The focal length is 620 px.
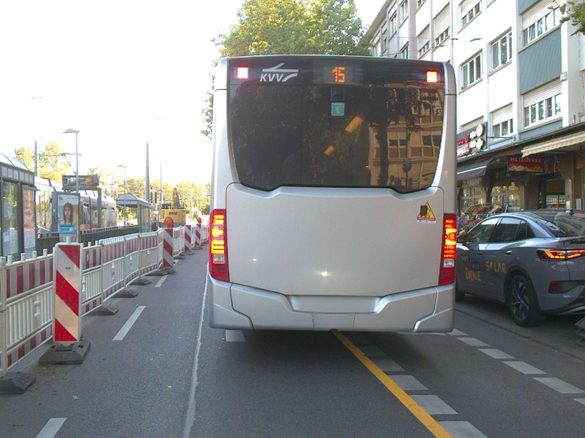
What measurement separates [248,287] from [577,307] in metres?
4.68

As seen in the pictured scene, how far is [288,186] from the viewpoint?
21.9 ft

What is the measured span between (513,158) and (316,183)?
52.9ft

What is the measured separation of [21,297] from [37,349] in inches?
31.4

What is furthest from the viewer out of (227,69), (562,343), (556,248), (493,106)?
(493,106)

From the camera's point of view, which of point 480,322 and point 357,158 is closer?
point 357,158

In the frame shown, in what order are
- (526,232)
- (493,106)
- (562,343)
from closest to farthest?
(562,343)
(526,232)
(493,106)

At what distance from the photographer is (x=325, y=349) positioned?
700 cm

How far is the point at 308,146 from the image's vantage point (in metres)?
6.08

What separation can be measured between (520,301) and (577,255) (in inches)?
39.8

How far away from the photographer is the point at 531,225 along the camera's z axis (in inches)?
362

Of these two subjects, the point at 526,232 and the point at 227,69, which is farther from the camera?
the point at 526,232

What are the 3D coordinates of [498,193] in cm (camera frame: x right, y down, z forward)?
(849, -101, 2572)

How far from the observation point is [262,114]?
19.8 feet

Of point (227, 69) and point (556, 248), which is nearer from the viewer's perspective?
point (227, 69)

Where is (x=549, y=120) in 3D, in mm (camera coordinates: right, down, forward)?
(8645, -3170, 21080)

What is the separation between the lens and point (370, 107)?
6079 millimetres

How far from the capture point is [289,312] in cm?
608

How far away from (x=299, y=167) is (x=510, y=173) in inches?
790

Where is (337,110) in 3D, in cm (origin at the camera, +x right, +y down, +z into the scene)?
(45, -102, 610)

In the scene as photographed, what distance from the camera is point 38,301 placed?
649 cm

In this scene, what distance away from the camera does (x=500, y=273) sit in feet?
31.8

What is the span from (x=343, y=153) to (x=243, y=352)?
2.09 meters
